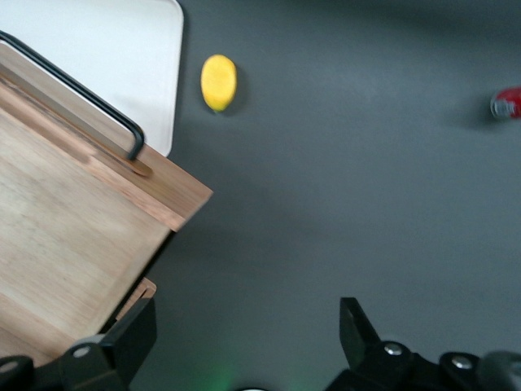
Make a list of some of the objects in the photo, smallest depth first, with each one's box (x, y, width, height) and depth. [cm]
wooden box: [0, 33, 211, 332]; 35.5 cm
yellow lemon: [201, 55, 36, 57]; 48.1 cm
white tray: [0, 0, 183, 156]; 51.0 cm

